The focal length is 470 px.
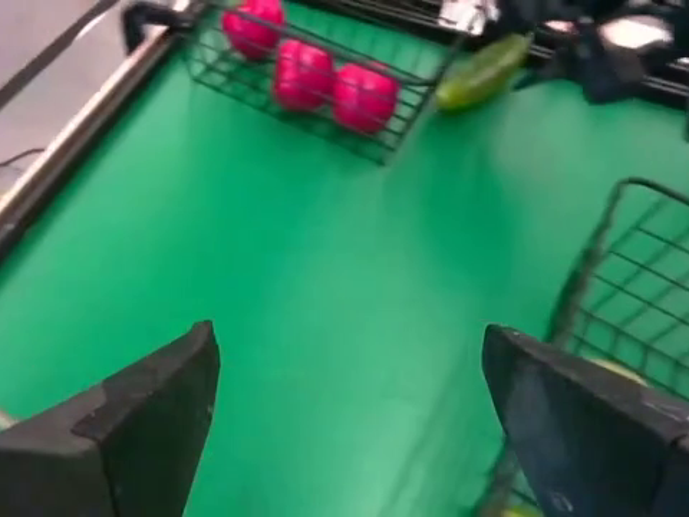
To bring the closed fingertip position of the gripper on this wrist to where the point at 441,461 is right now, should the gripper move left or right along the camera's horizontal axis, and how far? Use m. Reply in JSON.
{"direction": "right", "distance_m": 0.066}

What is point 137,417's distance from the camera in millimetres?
64

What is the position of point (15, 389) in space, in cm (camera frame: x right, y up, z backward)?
(-23.4, -9.3, -31.1)

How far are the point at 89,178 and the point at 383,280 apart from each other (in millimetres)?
288

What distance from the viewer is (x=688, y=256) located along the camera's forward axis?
473 mm

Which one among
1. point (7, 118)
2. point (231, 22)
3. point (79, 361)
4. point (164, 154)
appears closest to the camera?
point (79, 361)

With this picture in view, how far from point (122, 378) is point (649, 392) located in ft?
0.274

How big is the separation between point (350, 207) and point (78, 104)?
1.663 m

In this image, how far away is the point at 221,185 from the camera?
435mm

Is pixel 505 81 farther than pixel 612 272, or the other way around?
pixel 505 81

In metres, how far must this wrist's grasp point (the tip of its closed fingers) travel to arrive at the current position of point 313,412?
0.245

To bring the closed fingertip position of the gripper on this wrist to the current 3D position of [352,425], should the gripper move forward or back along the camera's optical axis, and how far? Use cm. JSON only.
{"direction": "forward", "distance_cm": 22.5}

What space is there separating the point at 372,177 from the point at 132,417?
0.420m

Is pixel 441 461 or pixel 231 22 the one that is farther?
pixel 231 22

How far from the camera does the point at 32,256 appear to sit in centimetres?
36.7

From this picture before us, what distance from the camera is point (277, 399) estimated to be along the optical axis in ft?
1.104

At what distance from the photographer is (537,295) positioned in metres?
0.420

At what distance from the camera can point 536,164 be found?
0.510 m

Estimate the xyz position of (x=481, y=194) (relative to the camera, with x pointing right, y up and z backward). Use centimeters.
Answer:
(13.6, 6.4, -47.5)

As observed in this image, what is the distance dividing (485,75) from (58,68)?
1.866 m

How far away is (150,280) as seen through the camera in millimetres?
371

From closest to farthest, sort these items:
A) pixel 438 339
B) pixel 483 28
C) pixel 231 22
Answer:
pixel 438 339, pixel 231 22, pixel 483 28

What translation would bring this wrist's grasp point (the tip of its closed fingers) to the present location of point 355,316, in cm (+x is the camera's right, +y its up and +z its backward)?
(0.6, -2.7, -27.3)

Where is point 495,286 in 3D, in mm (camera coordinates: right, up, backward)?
(132, -25, -419)

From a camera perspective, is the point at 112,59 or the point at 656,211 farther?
the point at 112,59

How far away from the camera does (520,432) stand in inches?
3.67

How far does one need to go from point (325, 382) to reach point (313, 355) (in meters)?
0.023
